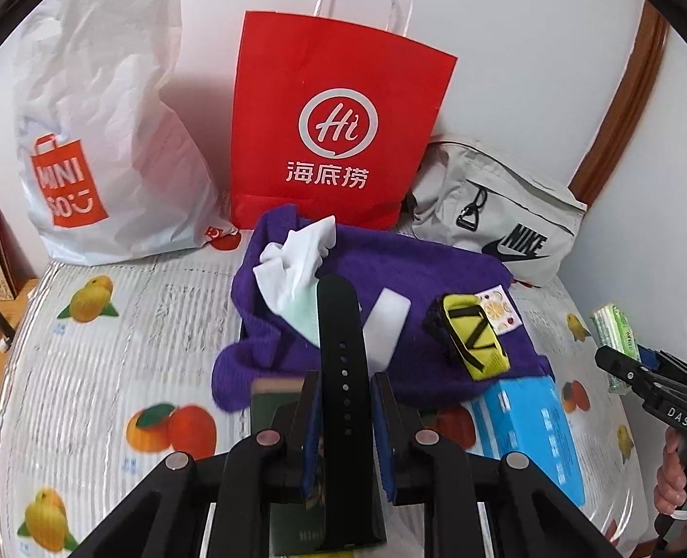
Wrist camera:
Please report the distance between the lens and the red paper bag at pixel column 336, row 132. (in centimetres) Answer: 30.0 centimetres
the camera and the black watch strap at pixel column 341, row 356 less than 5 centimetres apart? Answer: no
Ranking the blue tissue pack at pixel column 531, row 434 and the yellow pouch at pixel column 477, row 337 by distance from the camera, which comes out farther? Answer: the yellow pouch
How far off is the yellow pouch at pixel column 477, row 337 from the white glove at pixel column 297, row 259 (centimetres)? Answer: 21.6 centimetres
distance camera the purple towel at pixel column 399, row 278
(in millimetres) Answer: 375 millimetres
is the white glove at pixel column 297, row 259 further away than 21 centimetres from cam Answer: yes
